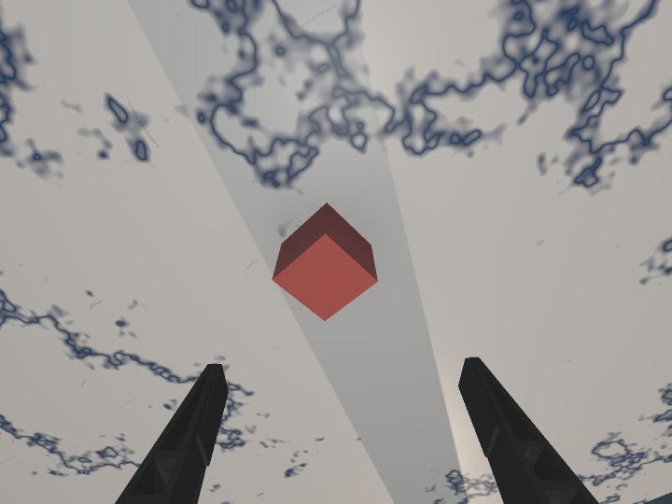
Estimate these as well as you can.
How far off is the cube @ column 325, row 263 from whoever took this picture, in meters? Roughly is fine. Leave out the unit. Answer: 0.15
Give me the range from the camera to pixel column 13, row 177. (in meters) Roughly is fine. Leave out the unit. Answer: 0.16
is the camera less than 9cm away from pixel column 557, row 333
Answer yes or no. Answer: no
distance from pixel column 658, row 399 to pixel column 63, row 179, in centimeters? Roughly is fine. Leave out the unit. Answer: 38
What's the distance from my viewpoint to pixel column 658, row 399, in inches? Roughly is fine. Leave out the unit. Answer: 10
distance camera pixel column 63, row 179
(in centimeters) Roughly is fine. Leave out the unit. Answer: 17
